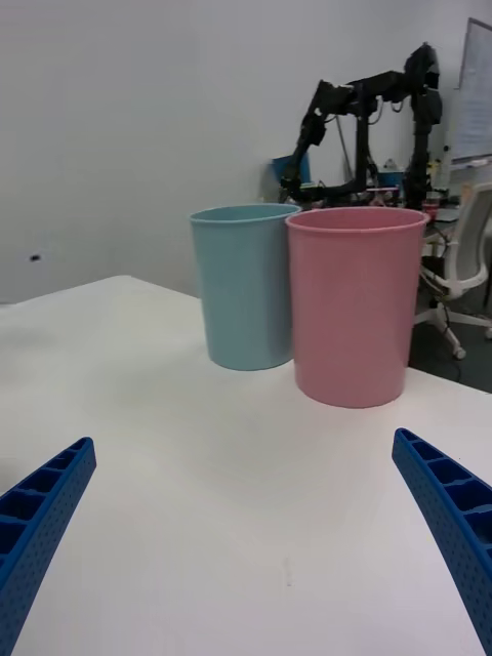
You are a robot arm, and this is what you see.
<question>farther from camera: the spot at pixel (x=363, y=519) or the spot at pixel (x=147, y=604)?</question>
<answer>the spot at pixel (x=363, y=519)</answer>
<question>Need depth of the pink bin from the camera. Write "N/A" for anything that's not in the picture.</question>
<answer>roughly 44.3 cm</answer>
<question>light blue bin visible? Yes or no?</question>
<answer>yes</answer>
